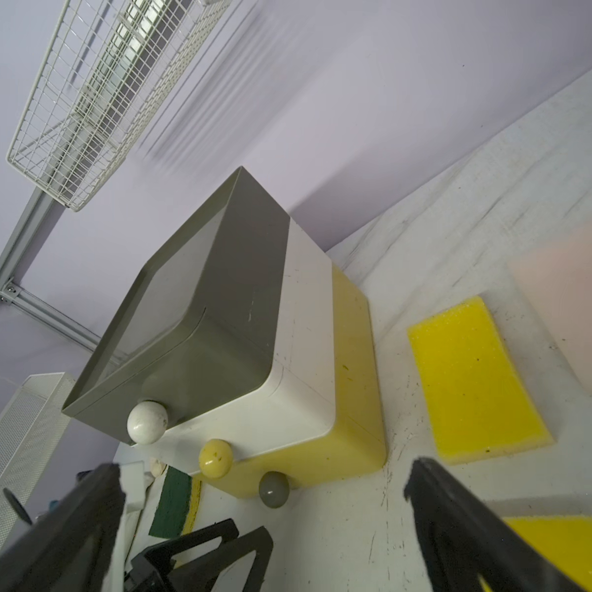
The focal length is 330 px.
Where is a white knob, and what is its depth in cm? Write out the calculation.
Pixel: (147, 422)
Edges: (127, 422), (167, 422)
Apparent span = 167 - 127 = 40 px
Physical span: about 2.7 cm
Depth = focal length * physical span / apparent span = 330 * 2.7 / 40 = 22.3 cm
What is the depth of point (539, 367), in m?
0.247
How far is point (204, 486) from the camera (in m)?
0.443
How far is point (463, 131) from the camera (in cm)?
44.2
